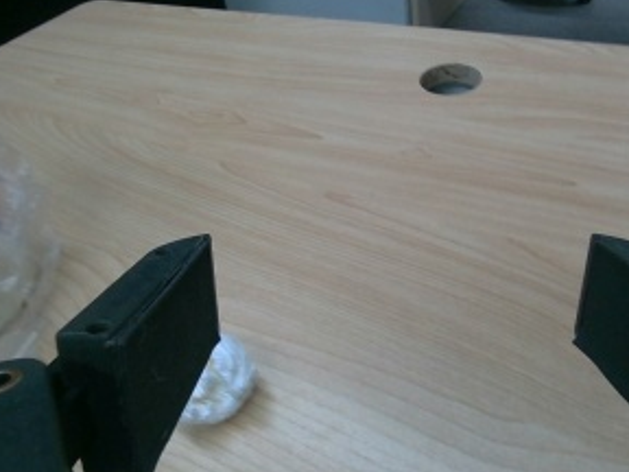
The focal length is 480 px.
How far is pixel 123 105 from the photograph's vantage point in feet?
1.482

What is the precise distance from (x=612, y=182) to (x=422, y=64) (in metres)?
0.197

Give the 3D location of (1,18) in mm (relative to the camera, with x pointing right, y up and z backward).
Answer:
(-821, 573, -1313)

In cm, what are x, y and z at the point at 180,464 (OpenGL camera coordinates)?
(-5.8, -9.9, -21.3)

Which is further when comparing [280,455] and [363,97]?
[363,97]

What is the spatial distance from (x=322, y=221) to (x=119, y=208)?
0.493ft

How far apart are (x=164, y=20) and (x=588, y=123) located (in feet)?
1.614

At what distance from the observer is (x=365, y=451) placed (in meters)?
0.200

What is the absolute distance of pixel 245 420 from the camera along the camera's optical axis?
0.220 meters

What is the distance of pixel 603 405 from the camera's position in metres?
0.191

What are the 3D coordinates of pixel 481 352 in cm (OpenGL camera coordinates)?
(7.9, -5.5, -21.8)

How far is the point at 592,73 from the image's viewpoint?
0.351 meters

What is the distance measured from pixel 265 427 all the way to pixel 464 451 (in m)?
0.087

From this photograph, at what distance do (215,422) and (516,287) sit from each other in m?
0.161

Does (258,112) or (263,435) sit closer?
(263,435)

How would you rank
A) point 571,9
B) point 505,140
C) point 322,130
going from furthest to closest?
point 571,9, point 322,130, point 505,140

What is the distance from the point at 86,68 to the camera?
52.8 centimetres

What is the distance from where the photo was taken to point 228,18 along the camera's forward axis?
556 mm

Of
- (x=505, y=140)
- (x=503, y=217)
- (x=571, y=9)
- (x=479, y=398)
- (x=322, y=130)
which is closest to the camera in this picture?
(x=479, y=398)

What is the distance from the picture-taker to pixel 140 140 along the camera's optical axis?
1.324ft

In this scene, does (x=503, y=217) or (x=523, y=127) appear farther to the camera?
(x=523, y=127)

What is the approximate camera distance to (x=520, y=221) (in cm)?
26.5

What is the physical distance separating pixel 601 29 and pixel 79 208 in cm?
172.1
